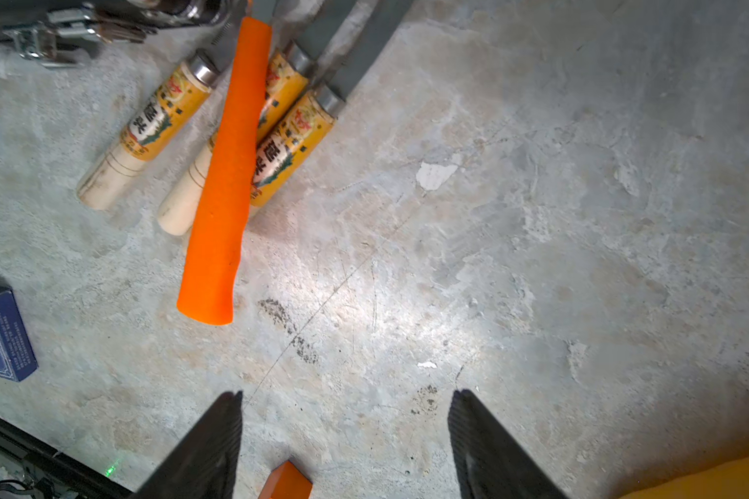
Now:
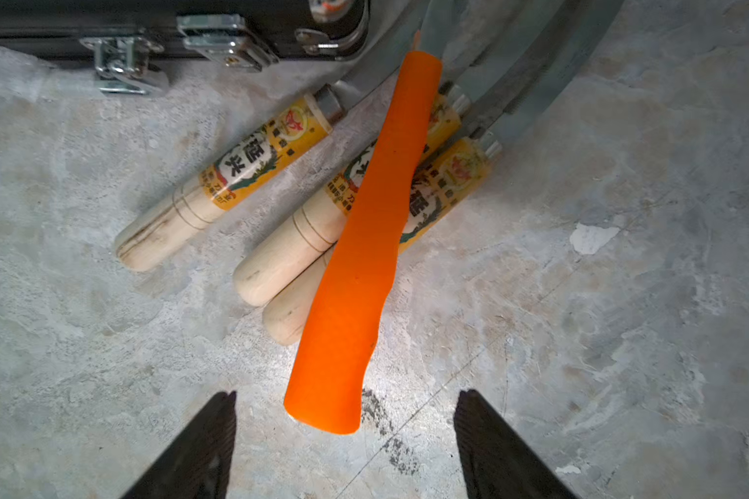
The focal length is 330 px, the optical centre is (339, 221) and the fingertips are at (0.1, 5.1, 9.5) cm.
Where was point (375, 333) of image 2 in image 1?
[238, 254]
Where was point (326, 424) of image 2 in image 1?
[204, 317]
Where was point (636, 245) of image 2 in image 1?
[472, 180]
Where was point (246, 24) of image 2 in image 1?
[95, 13]
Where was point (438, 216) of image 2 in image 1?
[295, 161]
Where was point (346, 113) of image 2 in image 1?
[221, 73]
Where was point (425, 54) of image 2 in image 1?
[255, 20]
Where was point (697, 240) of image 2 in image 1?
[526, 174]
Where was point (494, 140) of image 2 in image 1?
[330, 91]
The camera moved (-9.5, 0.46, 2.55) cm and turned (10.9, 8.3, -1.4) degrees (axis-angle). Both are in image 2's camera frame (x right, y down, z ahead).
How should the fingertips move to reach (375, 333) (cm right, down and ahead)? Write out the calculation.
In image 1: (238, 254)
Lens distortion: small
With the camera's turn undone = (238, 254) rotated by (-10.9, -8.3, 1.4) degrees = (176, 320)
Parallax in x = 176 − 375 = -199 px
Pixels from centre = 176 − 339 = -163 px
Depth = (focal length × move right − pixels from centre × move ahead) / parallax = (330 × (-9.5) − (-163) × 2.55) / (-199) = (-3135 − (-415.65)) / (-199) = -2719.35 / (-199) = 13.7 cm
Right of the camera ≈ 1.5 cm
Down from the camera ≈ 4.4 cm
From the fingertips = (right, down, depth) − fingertips = (1.5, 4.4, 13.7) − (0.1, 5.1, 9.5) = (1.4, -0.7, 4.2) cm
Between the fingers? no
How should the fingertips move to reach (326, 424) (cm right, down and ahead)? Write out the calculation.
In image 1: (204, 317)
Lens distortion: small
With the camera's turn undone = (204, 317) rotated by (-10.9, -8.3, 1.4) degrees = (126, 397)
Parallax in x = 126 − 326 = -200 px
Pixels from centre = 126 − 339 = -213 px
Depth = (focal length × move right − pixels from centre × move ahead) / parallax = (330 × (-9.5) − (-213) × 2.55) / (-200) = (-3135 − (-543.15)) / (-200) = -2591.85 / (-200) = 13.0 cm
Right of the camera ≈ -0.5 cm
Down from the camera ≈ 7.5 cm
From the fingertips = (right, down, depth) − fingertips = (-0.5, 7.5, 13.0) − (0.1, 5.1, 9.5) = (-0.6, 2.4, 3.5) cm
Between the fingers? no
